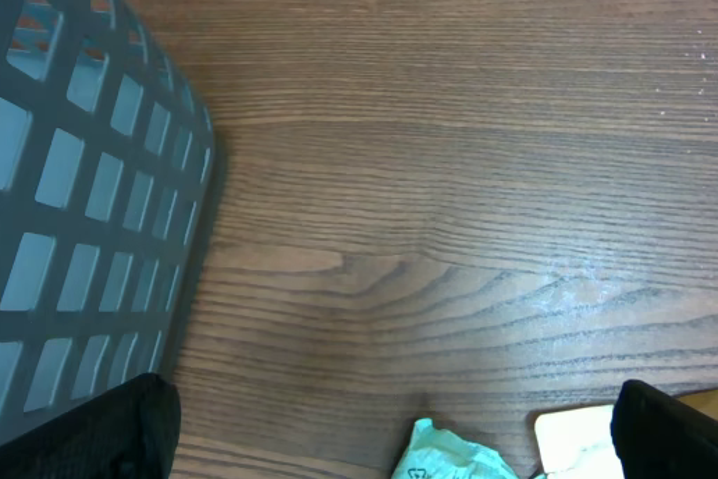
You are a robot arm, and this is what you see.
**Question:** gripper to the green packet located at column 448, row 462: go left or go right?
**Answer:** Right

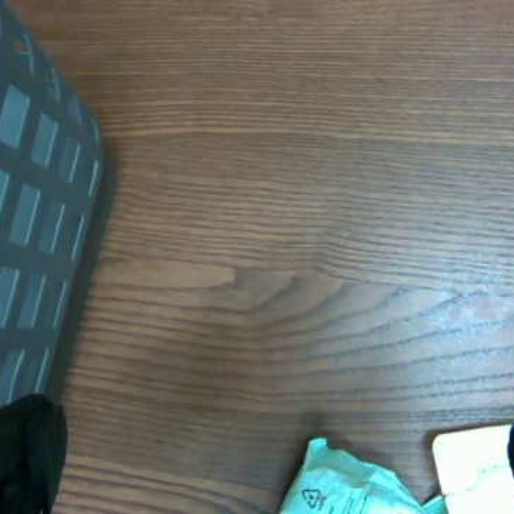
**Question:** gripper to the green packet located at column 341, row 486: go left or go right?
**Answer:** Right

